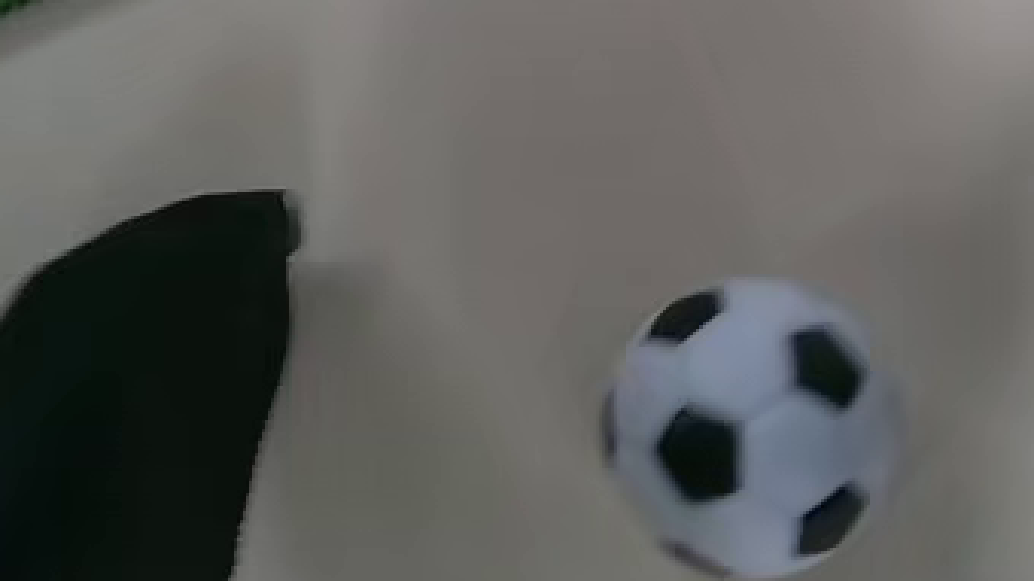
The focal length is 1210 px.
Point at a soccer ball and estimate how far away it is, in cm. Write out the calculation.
Position in the image: (752, 430)
Edge pixels: (673, 302), (831, 552)
Size in the image = √((831 − 673)² + (552 − 302)²) = 296 px
Physical size ≈ 2.0 cm
Distance from the camera = focal length × physical size / size in the image = 1210 × 2.0 / 296 = 8.2 cm
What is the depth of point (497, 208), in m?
0.106
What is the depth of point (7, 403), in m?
0.062
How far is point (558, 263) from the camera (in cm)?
10.5
